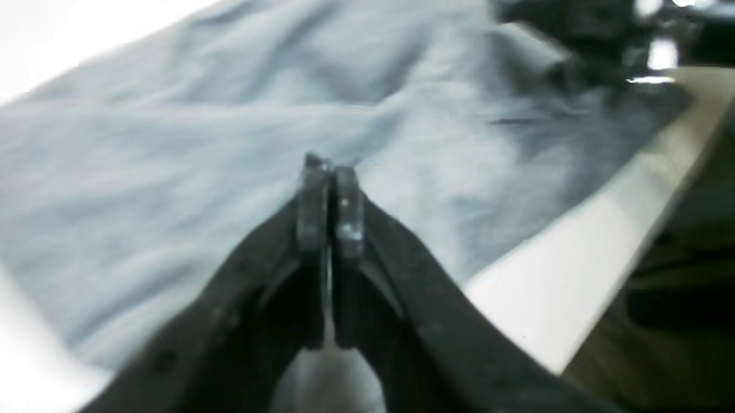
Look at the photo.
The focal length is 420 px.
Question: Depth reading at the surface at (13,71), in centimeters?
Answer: About 17.0 centimeters from the camera.

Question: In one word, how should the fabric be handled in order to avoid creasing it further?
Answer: Gently

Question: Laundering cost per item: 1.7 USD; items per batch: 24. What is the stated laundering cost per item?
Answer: The stated laundering cost is 1.7 USD per item.

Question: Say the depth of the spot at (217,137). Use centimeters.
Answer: It's about 19.6 centimeters away.

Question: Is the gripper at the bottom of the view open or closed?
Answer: It appears closed.

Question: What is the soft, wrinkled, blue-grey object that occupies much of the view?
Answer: It is a piece of cloth or fabric.

